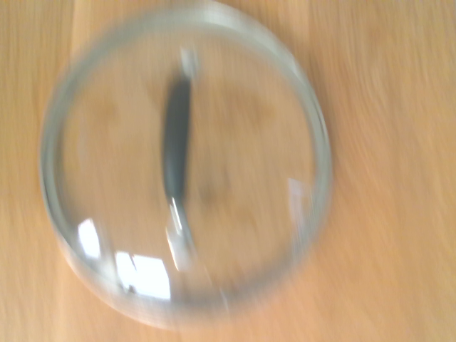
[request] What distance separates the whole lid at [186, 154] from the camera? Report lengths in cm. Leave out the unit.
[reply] 27.1
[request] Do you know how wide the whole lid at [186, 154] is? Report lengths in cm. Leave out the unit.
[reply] 18.0
